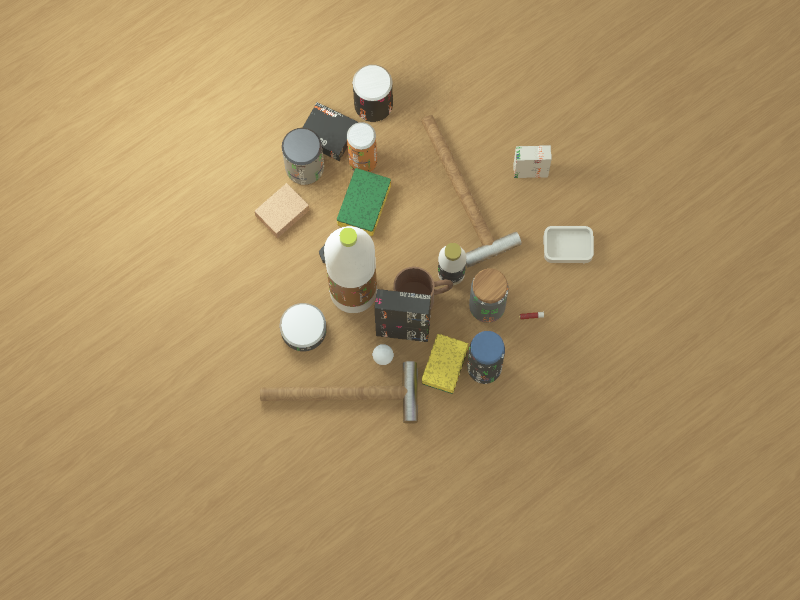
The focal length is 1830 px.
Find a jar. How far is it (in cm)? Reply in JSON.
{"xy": [488, 295], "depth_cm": 326.2}
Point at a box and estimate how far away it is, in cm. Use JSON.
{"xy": [532, 161], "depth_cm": 338.7}
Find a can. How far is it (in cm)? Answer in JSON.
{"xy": [362, 147], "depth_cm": 334.6}
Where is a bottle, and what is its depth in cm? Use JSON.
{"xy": [452, 263], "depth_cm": 330.8}
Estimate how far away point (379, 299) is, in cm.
321.2
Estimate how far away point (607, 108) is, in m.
3.51
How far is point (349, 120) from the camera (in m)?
3.47
